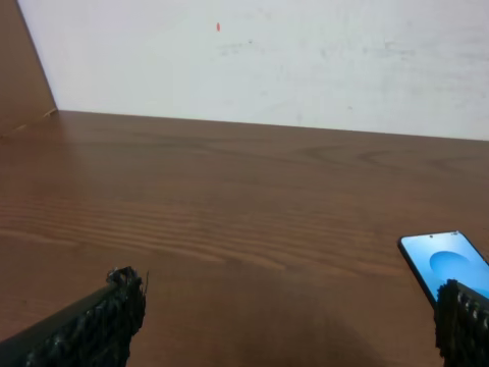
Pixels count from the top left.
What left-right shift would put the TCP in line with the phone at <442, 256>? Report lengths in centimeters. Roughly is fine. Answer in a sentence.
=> Lining my fingers up with the phone at <442, 256> takes a sideways move of 15 cm to the right.
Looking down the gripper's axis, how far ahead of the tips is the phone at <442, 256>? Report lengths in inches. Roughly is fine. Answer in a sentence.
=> The forward offset of the phone at <442, 256> from the gripper's fingertips along the gripper's axis is 8 in.
